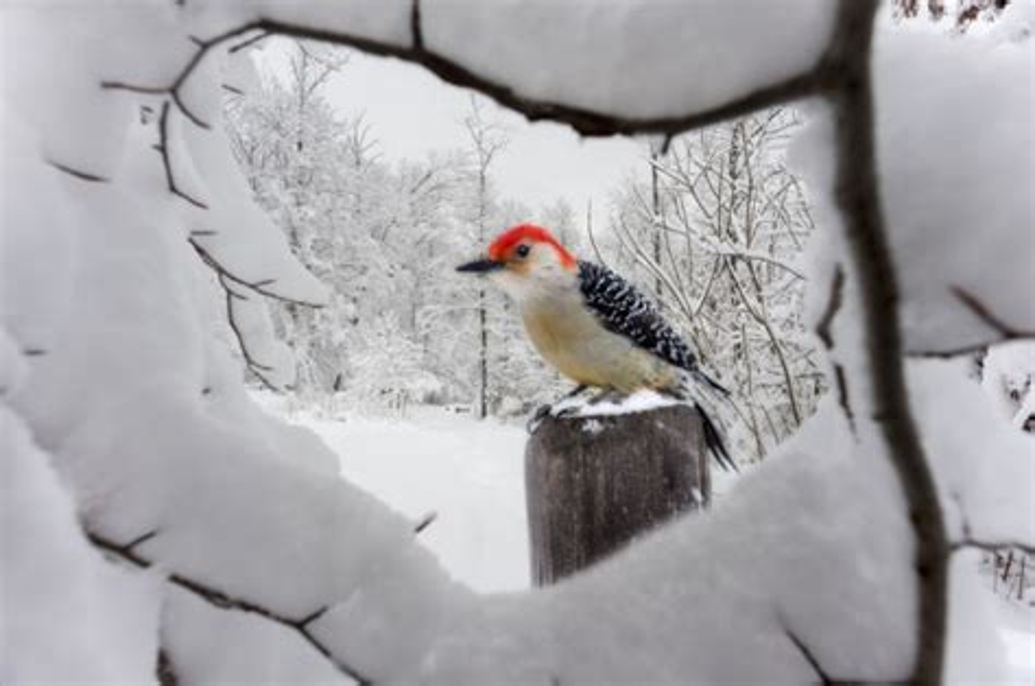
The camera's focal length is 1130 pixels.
Please report the distance between the lens and the bird at column 597, row 326.
69.6 centimeters
